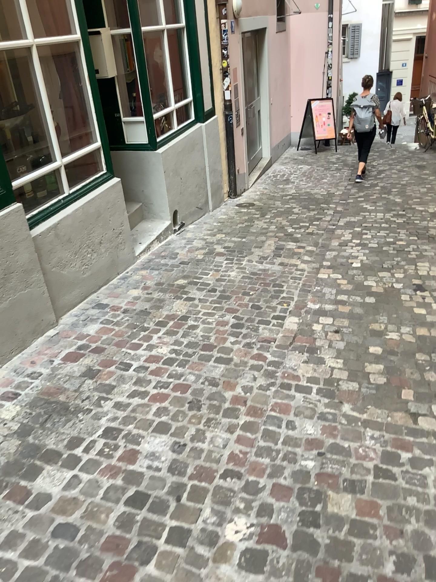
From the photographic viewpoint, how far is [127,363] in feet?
9.02

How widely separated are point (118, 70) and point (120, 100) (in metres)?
0.26

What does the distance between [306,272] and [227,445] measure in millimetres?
2117

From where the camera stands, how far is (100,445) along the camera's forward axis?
6.98ft

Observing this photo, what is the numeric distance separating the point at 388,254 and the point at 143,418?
9.39ft

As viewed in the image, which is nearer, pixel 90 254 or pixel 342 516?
pixel 342 516

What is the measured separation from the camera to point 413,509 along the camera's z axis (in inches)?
69.6

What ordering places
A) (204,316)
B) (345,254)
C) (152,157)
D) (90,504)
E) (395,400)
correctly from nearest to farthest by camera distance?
(90,504)
(395,400)
(204,316)
(345,254)
(152,157)

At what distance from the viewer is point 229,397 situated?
2.45 m

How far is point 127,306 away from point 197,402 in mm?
1231

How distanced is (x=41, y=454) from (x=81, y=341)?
997 millimetres

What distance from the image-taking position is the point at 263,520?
69.1 inches

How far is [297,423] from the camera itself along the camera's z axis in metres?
2.25

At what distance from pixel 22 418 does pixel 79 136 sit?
86.1 inches

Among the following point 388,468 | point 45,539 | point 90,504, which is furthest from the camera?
point 388,468

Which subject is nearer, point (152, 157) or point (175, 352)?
point (175, 352)

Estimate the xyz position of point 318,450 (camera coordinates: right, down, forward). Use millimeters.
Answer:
(433, 710, 2076)

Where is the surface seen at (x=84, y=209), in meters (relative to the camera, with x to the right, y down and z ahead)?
(-0.96, -0.54, 3.48)

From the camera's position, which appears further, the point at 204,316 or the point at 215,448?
the point at 204,316

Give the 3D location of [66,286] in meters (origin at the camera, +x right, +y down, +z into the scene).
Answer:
(-1.03, 0.01, 3.28)

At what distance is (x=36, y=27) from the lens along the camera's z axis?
10.7ft

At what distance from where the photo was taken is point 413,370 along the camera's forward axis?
8.56 ft

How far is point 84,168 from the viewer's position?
3729 millimetres
